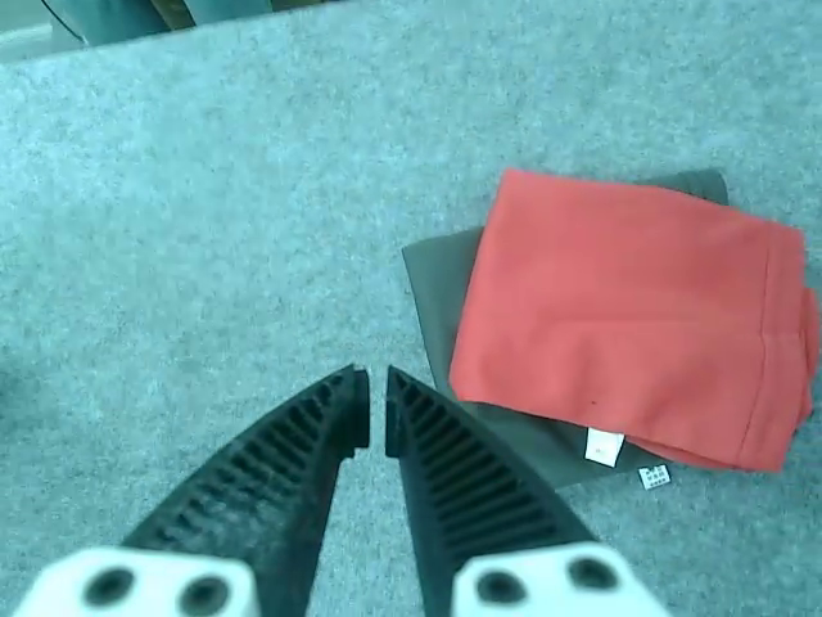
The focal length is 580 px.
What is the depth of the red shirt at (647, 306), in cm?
31.2
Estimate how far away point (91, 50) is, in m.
0.425
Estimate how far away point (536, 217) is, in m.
0.322
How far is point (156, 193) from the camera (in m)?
0.391
